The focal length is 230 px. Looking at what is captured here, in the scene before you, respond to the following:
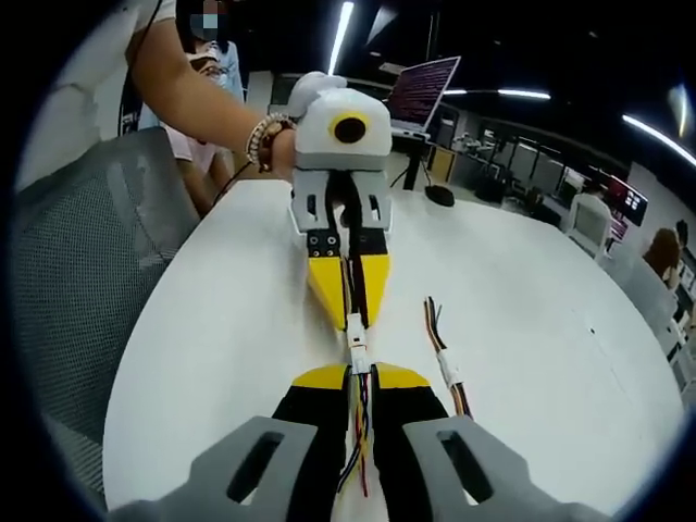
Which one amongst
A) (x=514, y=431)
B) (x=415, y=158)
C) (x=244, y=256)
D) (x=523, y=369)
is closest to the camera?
(x=514, y=431)

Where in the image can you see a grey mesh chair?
(76, 282)

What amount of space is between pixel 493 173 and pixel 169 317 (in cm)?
551.5

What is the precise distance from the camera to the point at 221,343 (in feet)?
0.493

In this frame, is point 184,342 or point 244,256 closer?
point 184,342

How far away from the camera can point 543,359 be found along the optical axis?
0.567 ft

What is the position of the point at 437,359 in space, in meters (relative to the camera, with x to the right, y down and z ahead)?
(0.067, 0.079, 0.172)

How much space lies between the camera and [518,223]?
1.884ft

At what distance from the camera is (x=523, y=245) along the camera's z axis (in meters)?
0.431

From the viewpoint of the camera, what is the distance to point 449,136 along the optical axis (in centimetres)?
468.3

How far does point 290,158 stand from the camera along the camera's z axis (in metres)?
0.202

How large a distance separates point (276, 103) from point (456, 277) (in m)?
6.601

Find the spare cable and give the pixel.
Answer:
[444, 363]

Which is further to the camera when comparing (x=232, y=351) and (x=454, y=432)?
(x=232, y=351)

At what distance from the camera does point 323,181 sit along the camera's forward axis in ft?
0.587

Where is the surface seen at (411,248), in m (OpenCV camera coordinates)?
(0.077, -0.023, 0.316)

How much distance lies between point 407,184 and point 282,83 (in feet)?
20.453

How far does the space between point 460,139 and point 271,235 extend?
564.6 cm

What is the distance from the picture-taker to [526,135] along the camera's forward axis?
11.168ft
